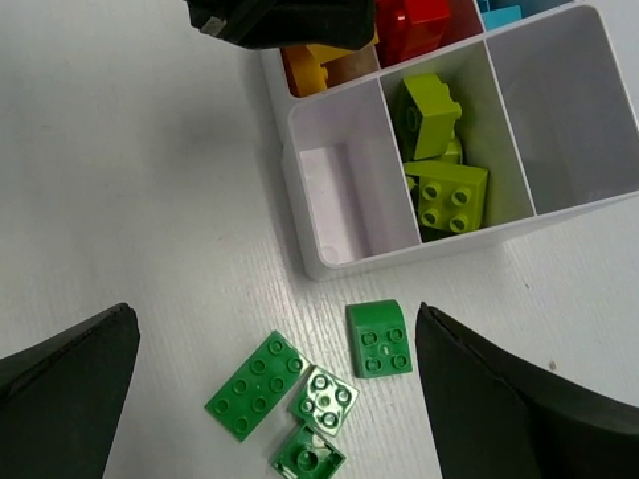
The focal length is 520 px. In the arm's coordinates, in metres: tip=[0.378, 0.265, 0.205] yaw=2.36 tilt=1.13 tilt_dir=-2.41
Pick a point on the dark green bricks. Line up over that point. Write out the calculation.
Dark green bricks: at (258, 385)
Going straight down, the gripper lands at: (252, 354)
Error right in the picture ≈ 0.004 m
Error up in the picture ≈ -0.018 m
Picture right, in the arm's axes = (cos(yaw), sin(yaw)) = (cos(2.36), sin(2.36)) = (-0.710, 0.704)
Picture up, in the arm's axes = (-sin(yaw), cos(yaw)) = (-0.704, -0.710)
Move = error right × picture right + error up × picture up = 0.004 × (-0.710, 0.704) + (-0.018) × (-0.704, -0.710) = (0.010, 0.016) m
Goal = tip + move = (0.378, 0.265) + (0.010, 0.016) = (0.388, 0.281) m
Distance to move = √(0.010² + 0.016²) = 0.019 m
Lined up already (within 0.02 m)? 0.019 < 0.02, so yes
